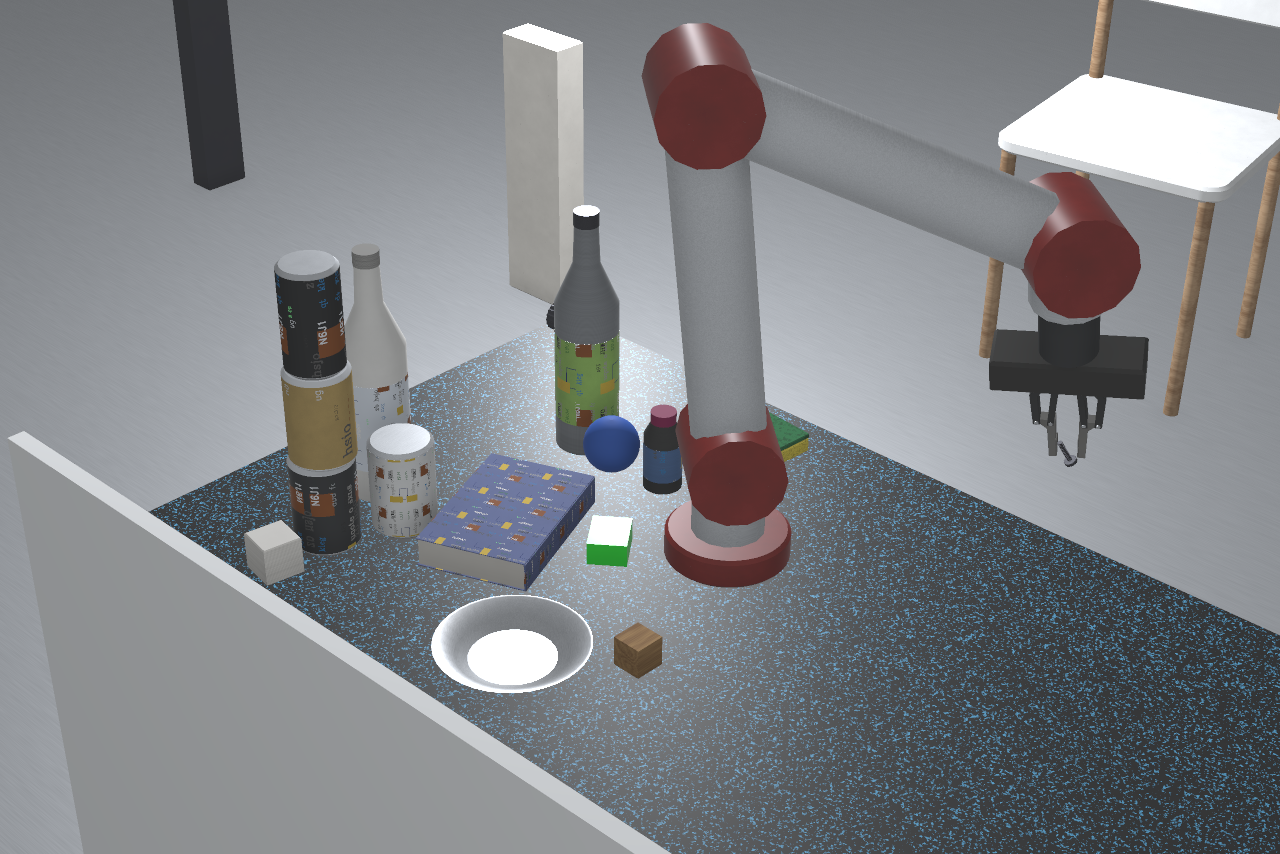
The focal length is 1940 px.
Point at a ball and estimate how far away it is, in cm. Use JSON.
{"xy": [611, 444], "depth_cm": 223.5}
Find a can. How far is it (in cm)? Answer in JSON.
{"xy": [402, 479], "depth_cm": 211.1}
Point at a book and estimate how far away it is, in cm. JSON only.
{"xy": [506, 521], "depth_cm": 212.4}
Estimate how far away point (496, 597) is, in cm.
202.4
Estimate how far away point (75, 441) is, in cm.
349.2
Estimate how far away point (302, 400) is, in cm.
201.9
